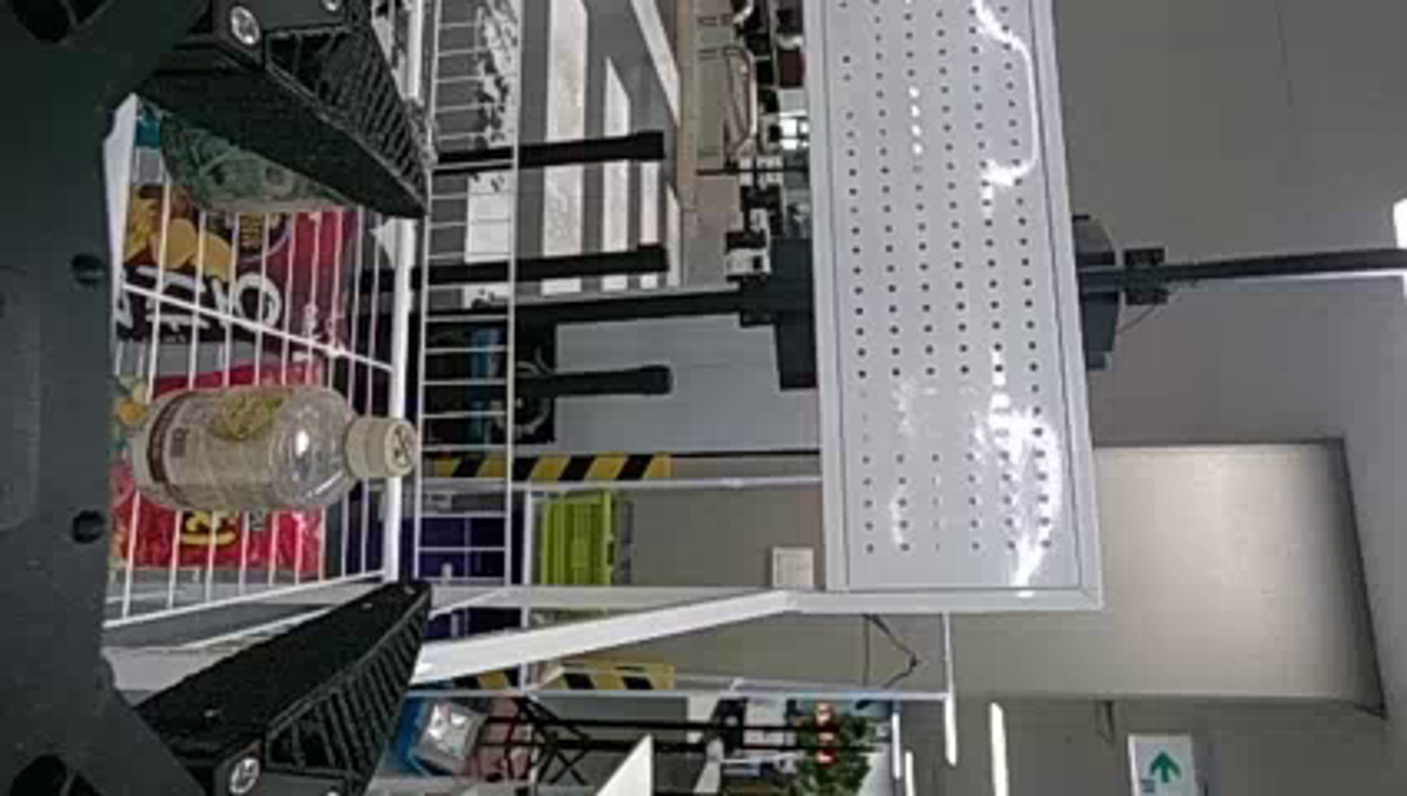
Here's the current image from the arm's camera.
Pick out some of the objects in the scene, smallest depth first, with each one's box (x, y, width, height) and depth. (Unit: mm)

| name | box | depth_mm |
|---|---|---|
| clear plastic bottle | [129, 388, 289, 123] | 341 |
| white perforated metal shelf | [806, 0, 292, 610] | 523 |
| green plastic crate | [538, 494, 83, 93] | 1913 |

